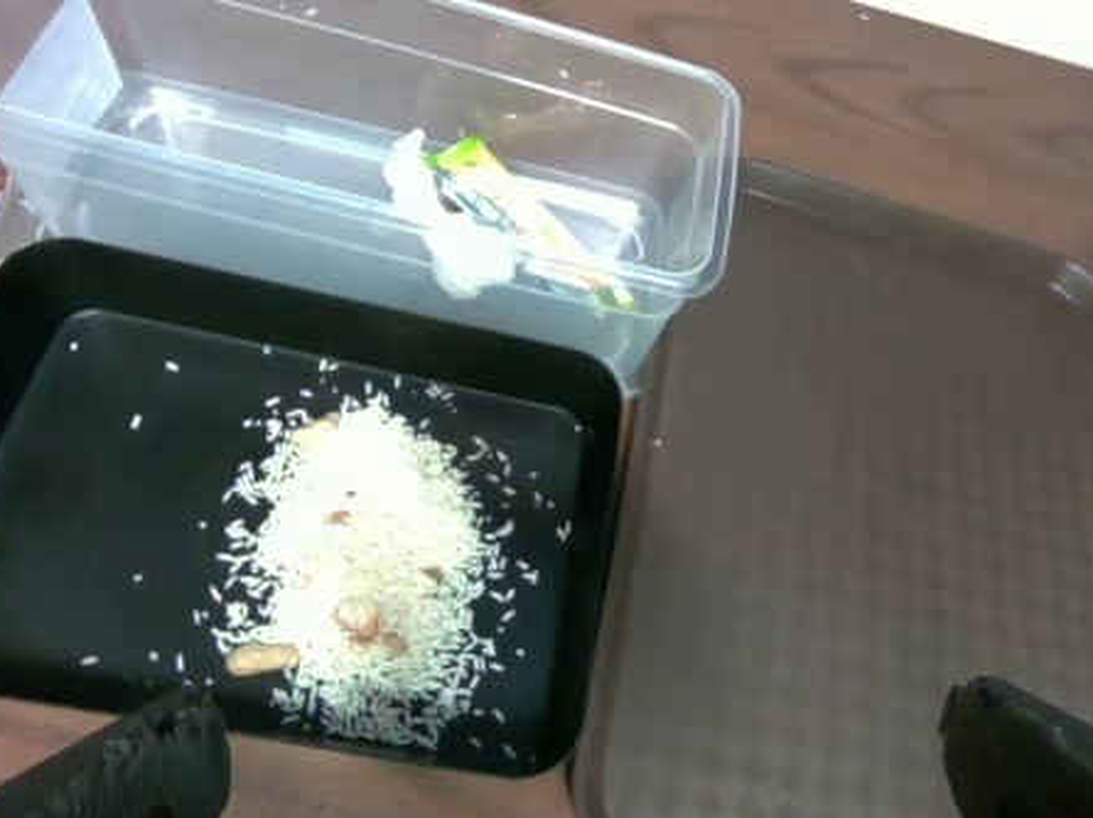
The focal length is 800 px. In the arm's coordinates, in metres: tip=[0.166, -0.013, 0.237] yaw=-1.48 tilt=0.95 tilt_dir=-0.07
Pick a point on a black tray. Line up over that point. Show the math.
Black tray: at (30, 502)
Going straight down, the gripper lands at: (435, 814)
Offset right in the picture ≈ -0.178 m
Offset up in the picture ≈ 0.116 m
Picture right, in the arm's axes = (cos(yaw), sin(yaw)) = (cos(-1.48), sin(-1.48)) = (0.091, -0.996)
Picture up, in the arm's axes = (-sin(yaw), cos(yaw)) = (0.996, 0.091)
Move = offset right × picture right + offset up × picture up = -0.178 × (0.091, -0.996) + 0.116 × (0.996, 0.091) = (0.099, 0.188) m
Target = tip + move = (0.166, -0.013) + (0.099, 0.188) = (0.265, 0.175) m
Length of the move = √(0.099² + 0.188²) = 0.212 m
Lined up to begin with (within 0.02 m)? 0.212 ≥ 0.02, so no
